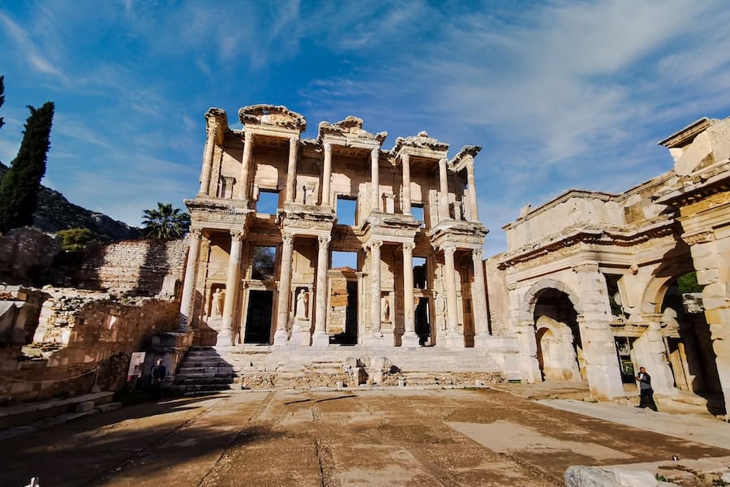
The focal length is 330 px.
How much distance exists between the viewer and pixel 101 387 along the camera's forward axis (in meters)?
9.38

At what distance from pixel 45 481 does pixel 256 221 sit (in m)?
16.4

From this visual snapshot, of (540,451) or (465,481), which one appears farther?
(540,451)

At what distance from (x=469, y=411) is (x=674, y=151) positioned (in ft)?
29.9

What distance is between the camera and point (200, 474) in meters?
3.98

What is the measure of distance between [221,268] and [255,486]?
16.4 meters

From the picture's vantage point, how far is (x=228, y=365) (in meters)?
13.2

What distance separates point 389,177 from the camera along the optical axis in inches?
901

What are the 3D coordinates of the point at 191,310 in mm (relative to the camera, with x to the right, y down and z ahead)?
(-8457, 3268, 16328)

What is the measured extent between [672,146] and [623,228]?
9.03ft

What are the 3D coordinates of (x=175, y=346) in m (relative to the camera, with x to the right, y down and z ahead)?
(-6.93, 3.76, 12.24)

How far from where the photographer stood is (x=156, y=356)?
11.8 m

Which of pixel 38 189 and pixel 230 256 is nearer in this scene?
pixel 230 256

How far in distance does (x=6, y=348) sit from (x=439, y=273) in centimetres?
1884

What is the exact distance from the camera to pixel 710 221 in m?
7.70

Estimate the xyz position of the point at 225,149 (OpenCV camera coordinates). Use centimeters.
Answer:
(-867, -584, 2083)

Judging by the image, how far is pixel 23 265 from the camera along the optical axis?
1866 cm

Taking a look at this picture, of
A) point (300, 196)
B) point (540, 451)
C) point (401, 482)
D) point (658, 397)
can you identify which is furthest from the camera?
point (300, 196)

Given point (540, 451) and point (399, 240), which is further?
point (399, 240)

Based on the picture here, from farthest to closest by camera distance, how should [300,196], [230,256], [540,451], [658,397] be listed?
[300,196] → [230,256] → [658,397] → [540,451]

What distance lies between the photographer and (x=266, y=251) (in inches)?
1614

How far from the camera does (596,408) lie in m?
8.69

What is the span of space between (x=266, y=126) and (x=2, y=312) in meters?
16.0
